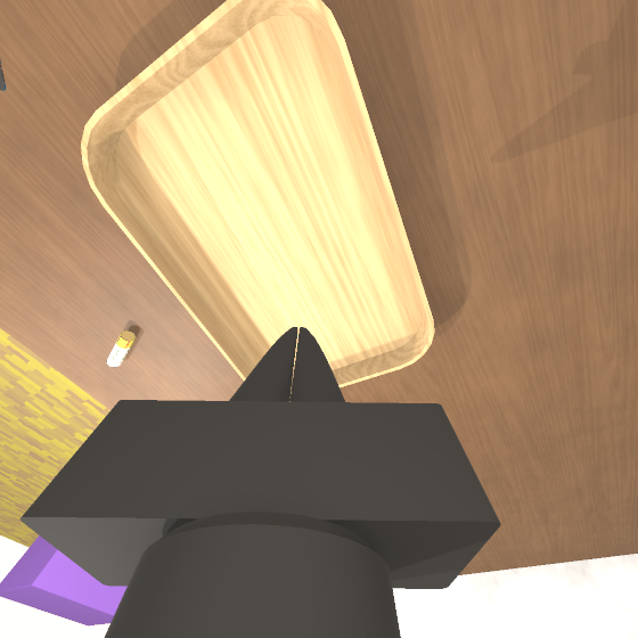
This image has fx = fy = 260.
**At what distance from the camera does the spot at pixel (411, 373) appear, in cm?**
29.5 cm

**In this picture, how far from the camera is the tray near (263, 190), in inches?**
8.2 in

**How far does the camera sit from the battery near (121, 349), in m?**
0.285 m

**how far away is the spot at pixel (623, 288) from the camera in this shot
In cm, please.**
23.3 cm

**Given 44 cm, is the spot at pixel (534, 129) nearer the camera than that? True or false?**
true

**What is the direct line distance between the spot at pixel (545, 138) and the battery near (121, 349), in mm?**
422 mm

